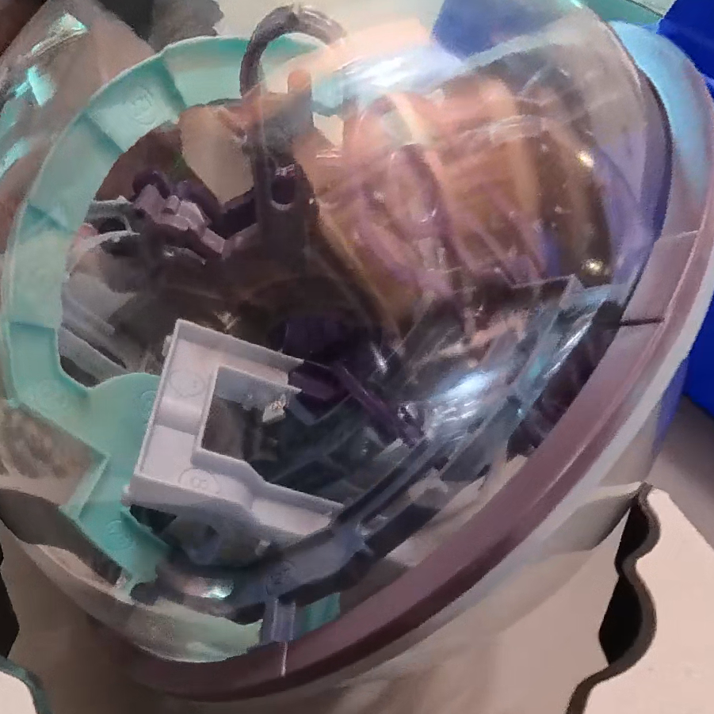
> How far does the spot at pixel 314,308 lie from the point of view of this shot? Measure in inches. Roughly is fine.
Looks like 4 in.
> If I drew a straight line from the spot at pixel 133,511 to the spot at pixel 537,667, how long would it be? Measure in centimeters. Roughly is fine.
My estimate is 15 cm.
